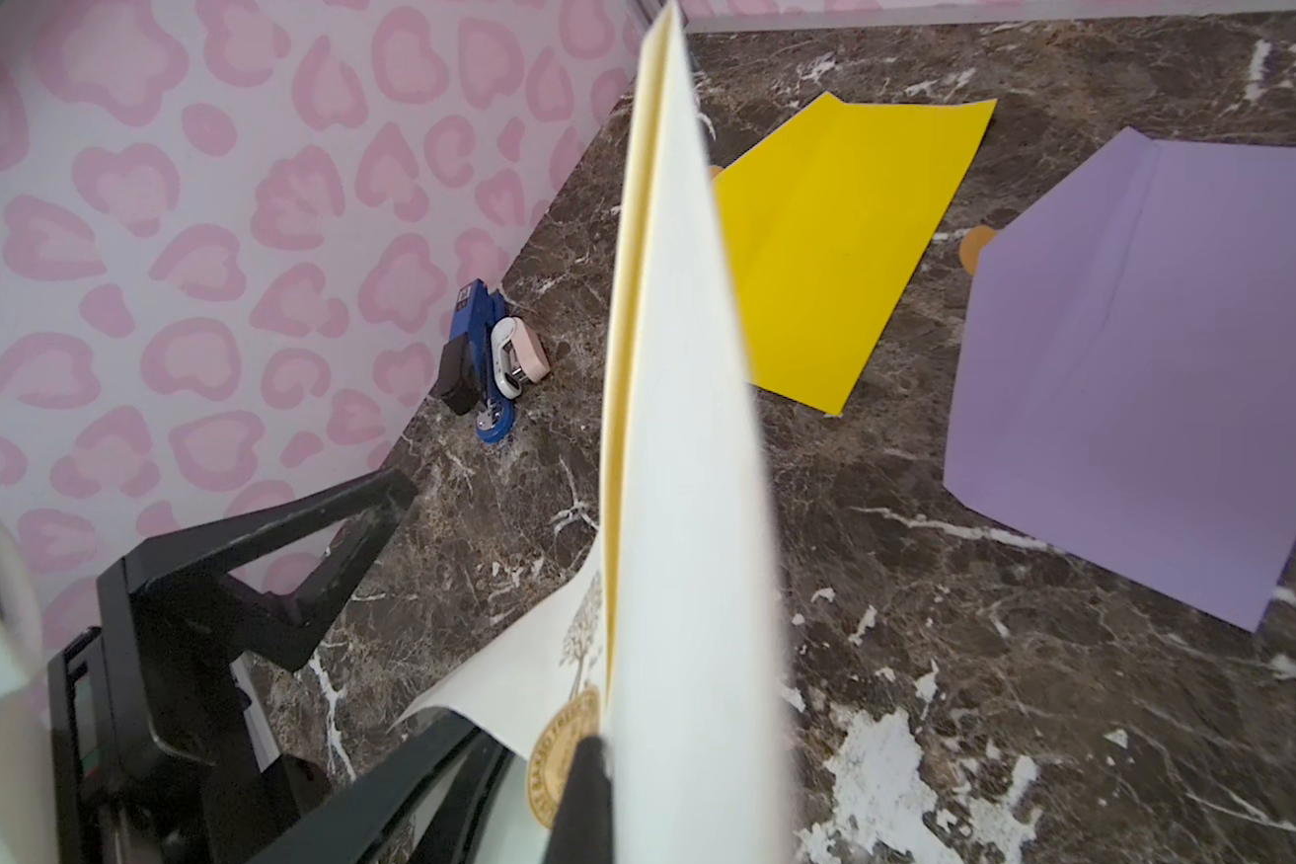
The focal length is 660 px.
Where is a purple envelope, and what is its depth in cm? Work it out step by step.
Position in the image: (1183, 298)
Opposite edges: (1071, 552), (1248, 146)
Apparent size = √((1248 − 1071)² + (552 − 146)²) = 443 px
True size ≈ 21.8 cm
Distance from the camera = focal length × true size / apparent size = 660 × 21.8 / 443 = 32.5 cm
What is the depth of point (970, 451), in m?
0.338
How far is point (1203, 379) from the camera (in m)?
0.304
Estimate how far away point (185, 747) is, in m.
0.158
